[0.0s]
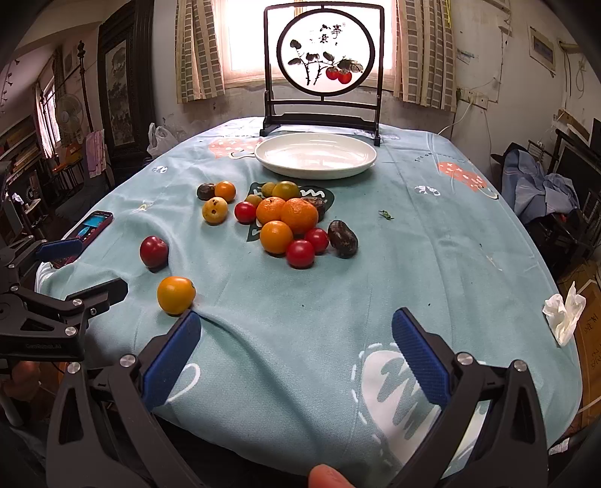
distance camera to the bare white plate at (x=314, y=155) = 49.4 centimeters
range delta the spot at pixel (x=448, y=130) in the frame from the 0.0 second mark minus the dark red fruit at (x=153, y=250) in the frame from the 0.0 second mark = 73.6 centimeters
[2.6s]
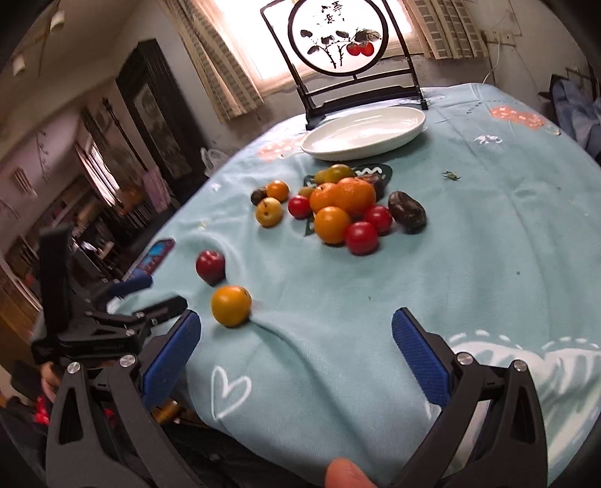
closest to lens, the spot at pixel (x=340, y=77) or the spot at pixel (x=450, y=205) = The spot at pixel (x=450, y=205)
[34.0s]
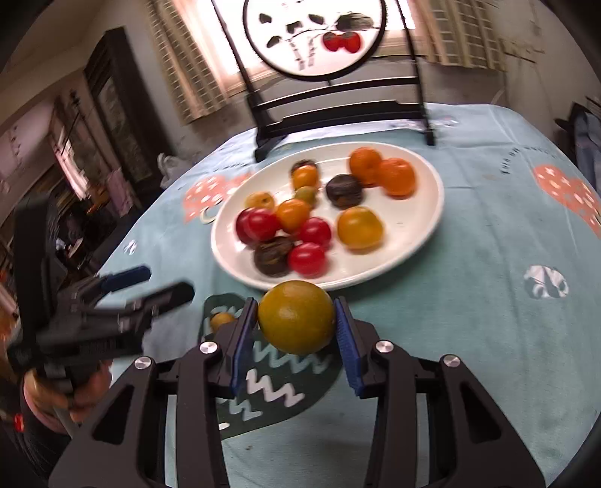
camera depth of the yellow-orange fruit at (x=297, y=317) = 10.0 centimeters
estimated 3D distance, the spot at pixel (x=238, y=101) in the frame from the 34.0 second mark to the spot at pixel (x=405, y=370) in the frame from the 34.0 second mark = 134.6 centimeters
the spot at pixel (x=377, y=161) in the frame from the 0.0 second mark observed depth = 49.2 centimeters
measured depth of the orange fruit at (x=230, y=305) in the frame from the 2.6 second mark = 19.8 centimeters
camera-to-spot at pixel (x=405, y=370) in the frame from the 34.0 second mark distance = 6.3 centimeters
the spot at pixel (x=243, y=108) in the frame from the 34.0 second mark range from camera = 108.4 centimeters
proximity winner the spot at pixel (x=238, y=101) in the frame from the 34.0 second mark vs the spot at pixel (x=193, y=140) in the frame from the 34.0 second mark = The spot at pixel (x=238, y=101) in the frame from the 34.0 second mark
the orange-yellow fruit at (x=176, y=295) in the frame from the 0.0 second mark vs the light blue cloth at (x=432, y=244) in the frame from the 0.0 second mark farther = The light blue cloth
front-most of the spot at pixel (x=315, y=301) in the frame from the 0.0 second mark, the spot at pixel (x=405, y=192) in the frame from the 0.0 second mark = The spot at pixel (x=315, y=301) in the frame from the 0.0 second mark
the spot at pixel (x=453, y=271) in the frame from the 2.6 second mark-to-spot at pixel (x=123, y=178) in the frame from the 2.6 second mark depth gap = 189.7 centimeters
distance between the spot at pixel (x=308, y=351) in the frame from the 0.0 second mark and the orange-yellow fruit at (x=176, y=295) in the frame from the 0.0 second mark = 13.1 centimeters
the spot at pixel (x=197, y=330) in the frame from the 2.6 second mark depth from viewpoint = 10.5 centimeters
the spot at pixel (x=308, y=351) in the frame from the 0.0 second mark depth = 17.0 centimeters
